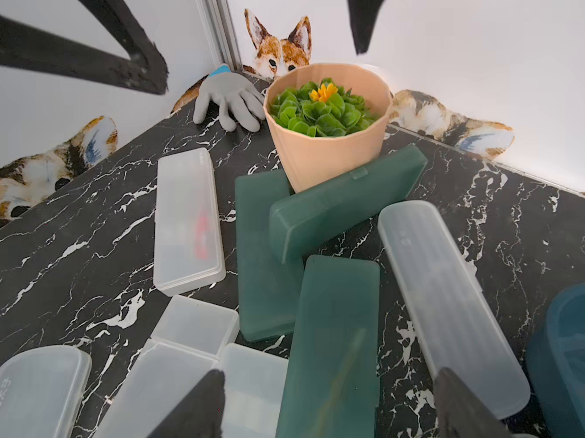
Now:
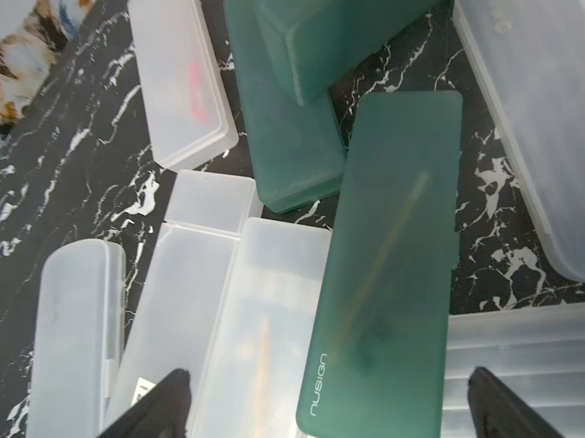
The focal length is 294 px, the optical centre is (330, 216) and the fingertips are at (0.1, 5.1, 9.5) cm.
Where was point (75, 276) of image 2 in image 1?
[33, 383]
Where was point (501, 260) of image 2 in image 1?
[412, 398]
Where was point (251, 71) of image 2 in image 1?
[249, 231]
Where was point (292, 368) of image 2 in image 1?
out of view
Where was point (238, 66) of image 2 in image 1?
[238, 225]
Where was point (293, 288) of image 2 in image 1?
[256, 410]
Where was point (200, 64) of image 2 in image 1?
[208, 217]
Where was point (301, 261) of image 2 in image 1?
[264, 385]
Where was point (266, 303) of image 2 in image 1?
[231, 423]
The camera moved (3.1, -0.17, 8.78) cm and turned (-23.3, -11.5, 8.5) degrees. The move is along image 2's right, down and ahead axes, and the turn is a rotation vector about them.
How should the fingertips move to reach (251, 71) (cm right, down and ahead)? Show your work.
Match in image 1: (249, 231)
Lens distortion: small
With the camera's turn undone = (249, 231) rotated by (23.3, 11.5, -8.5) degrees = (302, 117)
Disparity in x = 302 - 251 = 51 px
Pixels from centre = 302 - 330 = -28 px
Depth = (focal length * move right - pixels from centre * move ahead) / disparity = (294 * 3.1 - (-28) * 8.78) / 51 = (911.4 - (-245.84)) / 51 = 1157.24 / 51 = 22.7 cm
Right of the camera ≈ -6.1 cm
Down from the camera ≈ -10.5 cm
From the fingertips = (right, down, depth) - fingertips = (-6.1, -10.5, 22.7) - (0.1, 5.1, 9.5) = (-6.2, -15.6, 13.2) cm
Between the fingers? no
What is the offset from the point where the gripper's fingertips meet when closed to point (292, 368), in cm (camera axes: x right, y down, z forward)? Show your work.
Match in image 1: out of view, so can't triangulate
Estimated depth ≈ 18.4 cm
Right of the camera ≈ -2.3 cm
Down from the camera ≈ 8.9 cm
From the fingertips = (right, down, depth) - fingertips = (-2.3, 8.9, 18.4) - (0.1, 5.1, 9.5) = (-2.4, 3.8, 8.9) cm
Between the fingers? no
